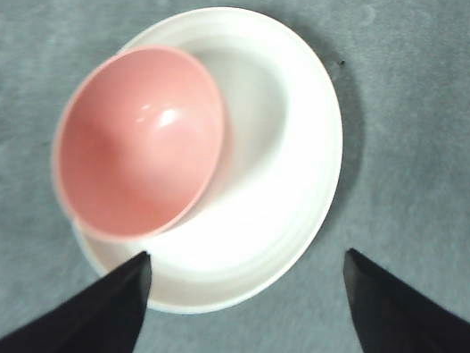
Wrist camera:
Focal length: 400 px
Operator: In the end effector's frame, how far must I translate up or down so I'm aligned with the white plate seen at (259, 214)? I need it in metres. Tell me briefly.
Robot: It's 0.050 m down in the gripper's frame.
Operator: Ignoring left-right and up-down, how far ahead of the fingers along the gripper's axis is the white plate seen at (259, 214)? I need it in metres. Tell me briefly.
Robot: It's 0.126 m.
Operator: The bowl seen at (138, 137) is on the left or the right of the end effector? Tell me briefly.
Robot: Looks like left.
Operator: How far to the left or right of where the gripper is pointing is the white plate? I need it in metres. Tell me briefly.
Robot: Roughly 0.008 m to the right for the white plate.
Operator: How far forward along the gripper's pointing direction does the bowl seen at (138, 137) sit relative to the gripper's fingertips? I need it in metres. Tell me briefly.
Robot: About 0.185 m.
